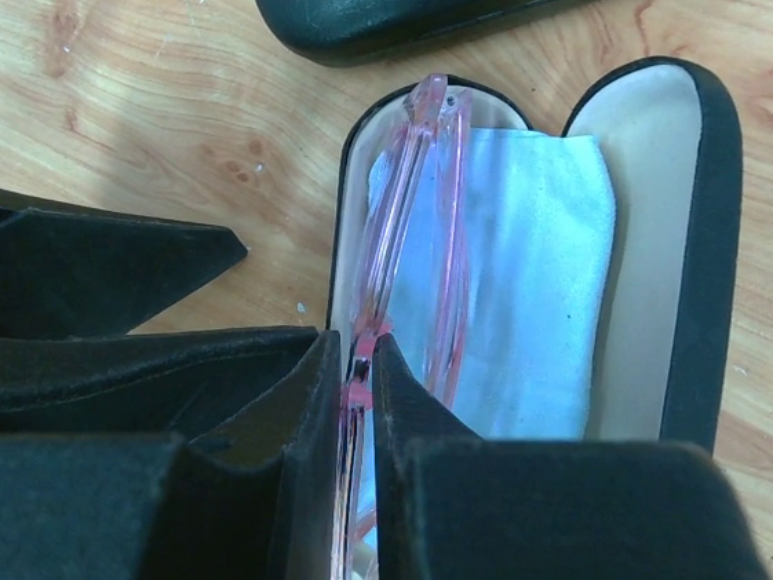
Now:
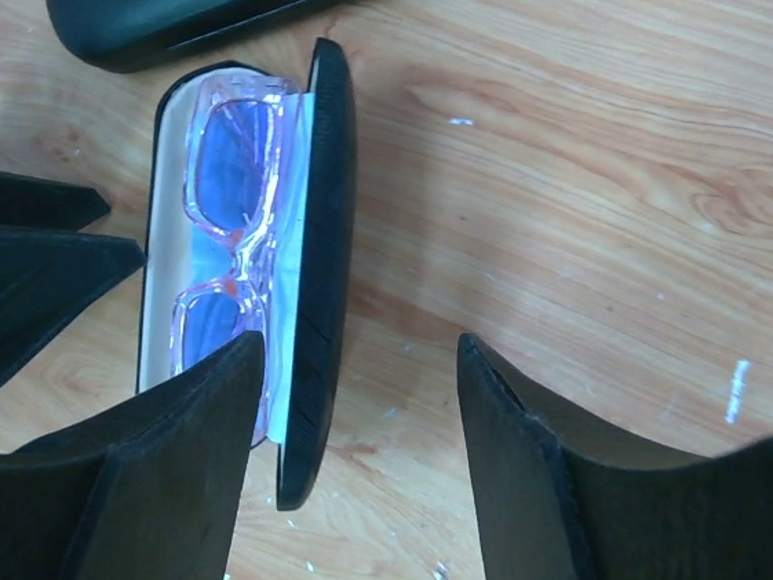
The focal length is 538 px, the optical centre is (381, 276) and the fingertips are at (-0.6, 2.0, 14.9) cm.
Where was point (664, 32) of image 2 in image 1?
out of view
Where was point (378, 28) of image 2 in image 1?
[722, 9]
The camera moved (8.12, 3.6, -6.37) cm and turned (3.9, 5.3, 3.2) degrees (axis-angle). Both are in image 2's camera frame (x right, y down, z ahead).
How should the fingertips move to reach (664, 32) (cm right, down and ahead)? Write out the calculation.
Match in image 1: out of view, so can't triangulate
Depth by eye: about 21.5 cm
Right of the camera: about 11.5 cm
Down from the camera: about -9.9 cm
From the fingertips = (right, down, depth) - fingertips = (11.5, -9.9, 21.5) - (-0.6, 2.0, 14.9) = (12.1, -11.9, 6.6) cm
Between the fingers? no
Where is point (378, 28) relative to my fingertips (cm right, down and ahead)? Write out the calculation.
Match in image 1: (722, 9)
Lens distortion: small
Corrected for the turn = (722, 9) rotated by (-3.9, -5.3, -3.2) degrees = (634, 49)
Shift in x = 634 - 378 = 256 px
Pixels from centre = 634 - 381 = 253 px
Depth = (focal length * move right - pixels from centre * move ahead) / shift = (538 * 8.12 - 253 * (-6.37)) / 256 = (4368.56 - (-1611.61)) / 256 = 5980.17 / 256 = 23.4 cm
Right of the camera = (x - centre x) * depth / focal length = (378 - 381) * 23.4 / 538 = -0.1 cm
Down from the camera = (y - centre y) * depth / focal length = (28 - 276) * 23.4 / 538 = -10.8 cm
From the fingertips = (right, down, depth) - fingertips = (-0.1, -10.8, 23.4) - (-0.6, 2.0, 14.9) = (0.5, -12.8, 8.5) cm
Between the fingers? no
